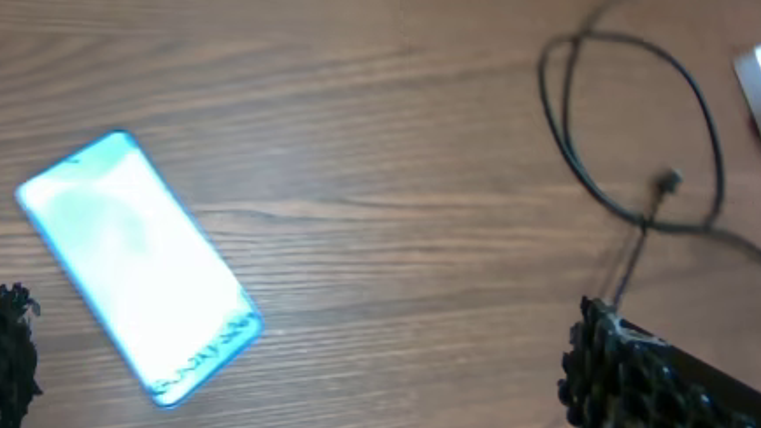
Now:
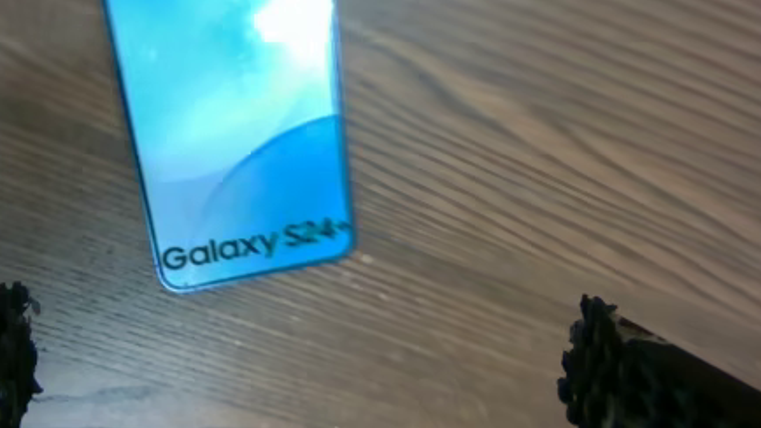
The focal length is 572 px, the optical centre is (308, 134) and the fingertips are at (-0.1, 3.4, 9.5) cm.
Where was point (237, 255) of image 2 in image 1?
[198, 364]
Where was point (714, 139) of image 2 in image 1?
[432, 164]
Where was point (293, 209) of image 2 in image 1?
[214, 319]
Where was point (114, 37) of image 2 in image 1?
[71, 277]
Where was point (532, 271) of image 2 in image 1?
[381, 288]
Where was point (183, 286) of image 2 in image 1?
[174, 402]
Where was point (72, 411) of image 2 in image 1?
out of view
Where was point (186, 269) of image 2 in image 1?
[171, 389]
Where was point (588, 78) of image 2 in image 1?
[341, 169]
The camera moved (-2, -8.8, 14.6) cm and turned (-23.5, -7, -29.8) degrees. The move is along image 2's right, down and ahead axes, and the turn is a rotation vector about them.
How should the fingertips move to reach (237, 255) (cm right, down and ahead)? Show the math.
Same point in image 1: (198, 364)
Lens distortion: small
Without the rotation = (198, 364) rotated by (23.5, 7, 29.8) degrees = (237, 65)
Shift in y = 65 - 255 = -190 px
Pixels from centre = 65 - 134 = -69 px
Depth = (focal length * move down - pixels from centre * move ahead) / shift = (572 * (-8.8) - (-69) * 14.6) / (-190) = (-5033.6 - (-1007.4)) / (-190) = -4026.2 / (-190) = 21.2 cm
Right of the camera = (x - centre x) * depth / focal length = (237 - 308) * 21.2 / 572 = -2.6 cm
Down from the camera = (y - centre y) * depth / focal length = (255 - 134) * 21.2 / 572 = 4.5 cm
Offset = (right, down, depth) - fingertips = (-2.6, 4.5, 21.2) - (-0.1, 3.4, 9.5) = (-2.5, 1.1, 11.7) cm
If I closed now, would that point be between the fingertips? no
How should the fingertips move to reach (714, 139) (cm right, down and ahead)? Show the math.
Same point in image 1: (432, 164)
Lens distortion: small
Without the rotation = (432, 164) rotated by (23.5, 7, 29.8) degrees = (541, 12)
Shift in x = 541 - 714 = -173 px
Pixels from centre = 541 - 308 = 233 px
Depth = (focal length * move right - pixels from centre * move ahead) / shift = (572 * (-2) - 233 * 14.6) / (-173) = (-1144 - 3401.8) / (-173) = -4545.8 / (-173) = 26.3 cm
Right of the camera: about 18.9 cm
Down from the camera: about 0.3 cm
Offset = (right, down, depth) - fingertips = (18.9, 0.3, 26.3) - (-0.1, 3.4, 9.5) = (19.0, -3.1, 16.8) cm
If I closed now, would that point be between the fingertips? no
